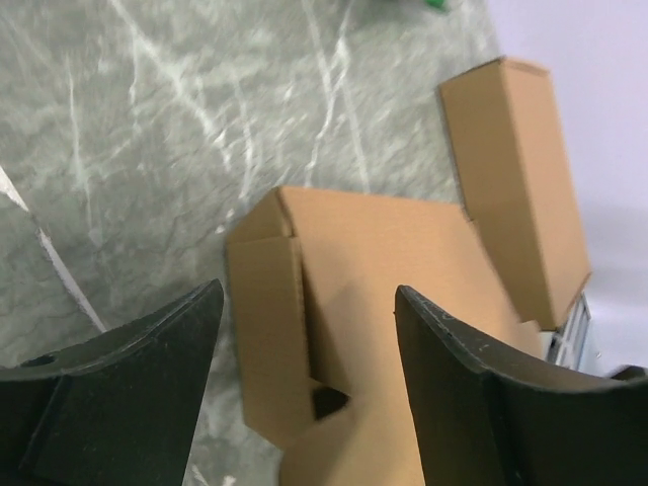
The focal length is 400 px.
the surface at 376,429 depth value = 15.0 centimetres
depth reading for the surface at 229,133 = 21.1 centimetres
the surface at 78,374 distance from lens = 6.5 centimetres
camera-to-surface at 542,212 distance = 37.9 centimetres
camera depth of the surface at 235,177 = 21.0 centimetres
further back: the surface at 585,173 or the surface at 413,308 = the surface at 585,173
